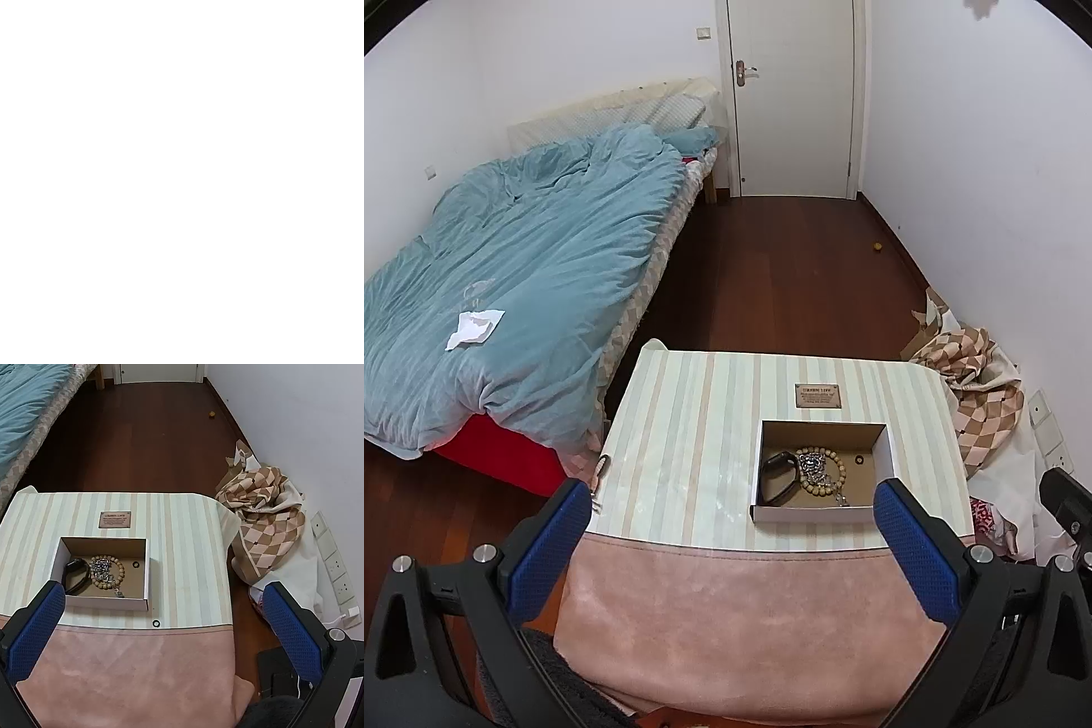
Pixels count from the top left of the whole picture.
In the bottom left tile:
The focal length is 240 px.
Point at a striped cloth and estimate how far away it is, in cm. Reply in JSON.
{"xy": [188, 546], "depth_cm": 51.8}
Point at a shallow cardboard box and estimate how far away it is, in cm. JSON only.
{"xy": [57, 557], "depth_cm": 42.2}
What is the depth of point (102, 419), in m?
1.727
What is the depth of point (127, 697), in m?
0.319
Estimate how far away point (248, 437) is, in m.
1.401
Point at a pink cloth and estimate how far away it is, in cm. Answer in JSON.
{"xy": [122, 673], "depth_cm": 34.7}
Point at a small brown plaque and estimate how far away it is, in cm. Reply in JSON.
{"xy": [115, 519], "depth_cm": 55.8}
